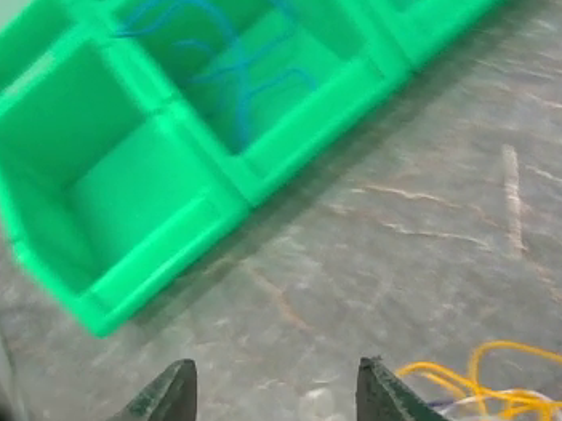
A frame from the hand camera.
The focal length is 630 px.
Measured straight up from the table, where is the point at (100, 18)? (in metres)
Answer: 0.078 metres.
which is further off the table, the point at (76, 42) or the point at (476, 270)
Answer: The point at (76, 42).
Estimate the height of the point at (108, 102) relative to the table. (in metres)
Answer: 0.032 metres.
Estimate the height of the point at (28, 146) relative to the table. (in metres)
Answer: 0.047 metres.
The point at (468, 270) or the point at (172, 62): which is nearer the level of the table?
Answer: The point at (468, 270).
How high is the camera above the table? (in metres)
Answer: 0.300 metres.
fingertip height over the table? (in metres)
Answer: 0.171 metres.
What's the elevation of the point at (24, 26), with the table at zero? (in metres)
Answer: 0.033 metres.
